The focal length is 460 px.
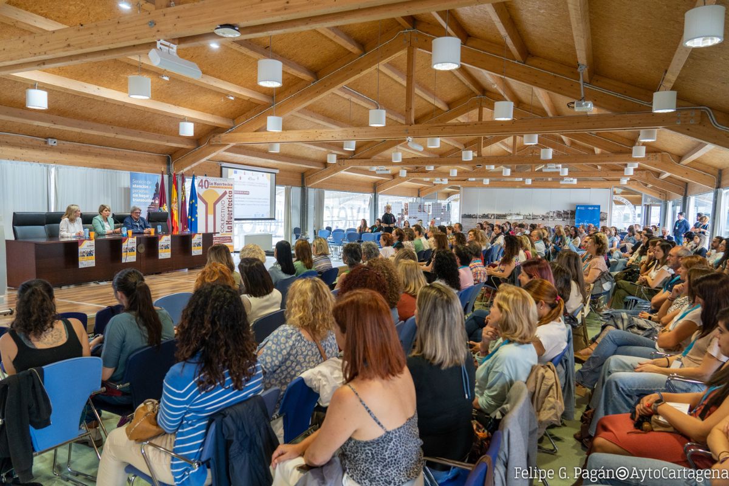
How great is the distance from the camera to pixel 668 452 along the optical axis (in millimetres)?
2053

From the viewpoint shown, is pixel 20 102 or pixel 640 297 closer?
pixel 640 297

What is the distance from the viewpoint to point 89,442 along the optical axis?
2.98 meters

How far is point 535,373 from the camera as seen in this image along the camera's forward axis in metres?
2.49

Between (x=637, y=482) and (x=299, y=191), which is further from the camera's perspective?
(x=299, y=191)

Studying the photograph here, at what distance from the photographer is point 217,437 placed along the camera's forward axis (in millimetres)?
1820

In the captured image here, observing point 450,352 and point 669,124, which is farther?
point 669,124

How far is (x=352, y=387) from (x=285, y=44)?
8.63m

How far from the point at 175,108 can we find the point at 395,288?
320 inches

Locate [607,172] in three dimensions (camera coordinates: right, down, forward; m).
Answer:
(9.53, -2.78, 18.23)

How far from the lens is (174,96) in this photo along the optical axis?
31.4ft

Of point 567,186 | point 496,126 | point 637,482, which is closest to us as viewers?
point 637,482

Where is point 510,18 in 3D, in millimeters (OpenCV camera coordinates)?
(2184, -3356, 6945)

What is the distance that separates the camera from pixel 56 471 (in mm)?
2701

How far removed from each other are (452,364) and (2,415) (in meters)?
2.12

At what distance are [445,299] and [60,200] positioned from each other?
10.0 m

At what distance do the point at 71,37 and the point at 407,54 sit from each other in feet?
20.9

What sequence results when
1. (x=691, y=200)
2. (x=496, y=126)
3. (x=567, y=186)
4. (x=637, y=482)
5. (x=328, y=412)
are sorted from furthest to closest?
(x=567, y=186) > (x=691, y=200) > (x=496, y=126) > (x=637, y=482) > (x=328, y=412)

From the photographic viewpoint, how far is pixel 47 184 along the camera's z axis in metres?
9.34

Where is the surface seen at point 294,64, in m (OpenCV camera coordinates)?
(-1.46, -3.74, 9.74)

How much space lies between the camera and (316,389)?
2.23m

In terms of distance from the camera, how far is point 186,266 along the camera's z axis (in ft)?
34.2

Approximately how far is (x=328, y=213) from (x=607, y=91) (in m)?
13.1
